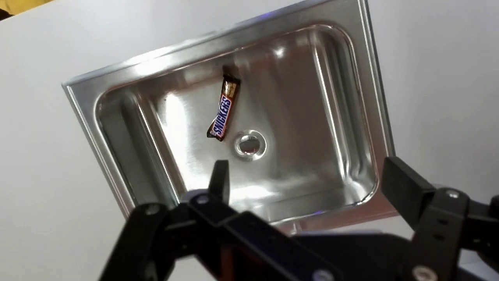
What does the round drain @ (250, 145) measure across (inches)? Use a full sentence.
The round drain @ (250, 145) is approximately 2.5 inches in width.
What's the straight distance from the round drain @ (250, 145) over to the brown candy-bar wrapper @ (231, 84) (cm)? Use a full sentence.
The straight-line distance between the round drain @ (250, 145) and the brown candy-bar wrapper @ (231, 84) is 13.1 centimetres.
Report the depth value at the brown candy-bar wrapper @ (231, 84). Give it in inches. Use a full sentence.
The brown candy-bar wrapper @ (231, 84) is at a depth of 21.0 inches.
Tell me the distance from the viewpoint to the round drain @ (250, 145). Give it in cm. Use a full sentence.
In camera coordinates, the round drain @ (250, 145) has a depth of 58.7 centimetres.
